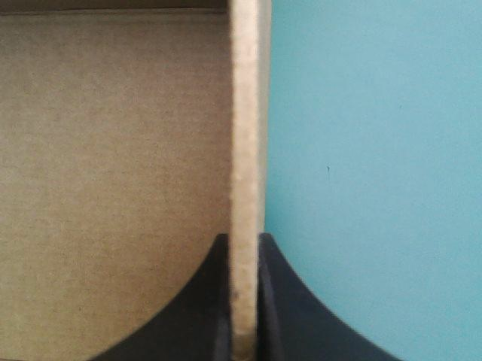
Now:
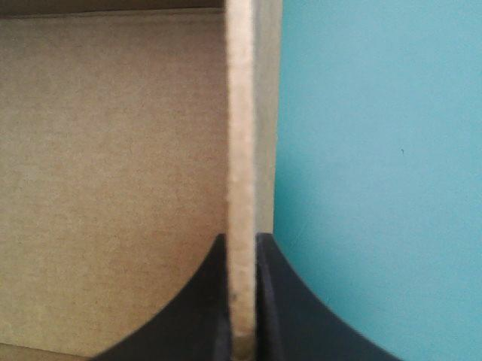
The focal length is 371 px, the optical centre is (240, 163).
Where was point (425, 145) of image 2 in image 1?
[344, 165]
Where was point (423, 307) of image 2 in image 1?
[329, 301]
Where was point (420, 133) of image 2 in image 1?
[341, 155]
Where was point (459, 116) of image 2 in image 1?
[374, 144]
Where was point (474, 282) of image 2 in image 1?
[372, 282]
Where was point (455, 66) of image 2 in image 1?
[374, 102]
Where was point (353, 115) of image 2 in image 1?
[289, 135]
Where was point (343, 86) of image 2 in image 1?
[283, 111]
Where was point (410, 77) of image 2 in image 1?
[337, 108]
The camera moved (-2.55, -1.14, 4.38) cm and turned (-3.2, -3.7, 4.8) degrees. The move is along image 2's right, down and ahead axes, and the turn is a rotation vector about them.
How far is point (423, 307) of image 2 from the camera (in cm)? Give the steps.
Same point in image 1: (329, 301)
Lens distortion: small
With the camera's turn undone = (329, 301) rotated by (3.2, 3.7, -4.8) degrees = (363, 271)
Parallax in x = 363 - 423 = -60 px
Pixels from centre = 363 - 240 = 123 px
Depth = (focal length * move right - pixels from centre * move ahead) / parallax = (371 * (-2.55) - 123 * 4.38) / (-60) = (-946.05 - 538.74) / (-60) = -1484.79 / (-60) = 24.7 cm
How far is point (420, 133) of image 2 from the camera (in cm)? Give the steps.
Same point in image 1: (341, 155)
Lens distortion: small
With the camera's turn undone = (341, 155) rotated by (3.2, 3.7, -4.8) degrees = (366, 124)
Parallax in x = 366 - 420 = -54 px
Pixels from centre = 366 - 240 = 126 px
Depth = (focal length * move right - pixels from centre * move ahead) / parallax = (371 * (-2.55) - 126 * 4.38) / (-54) = (-946.05 - 551.88) / (-54) = -1497.93 / (-54) = 27.7 cm
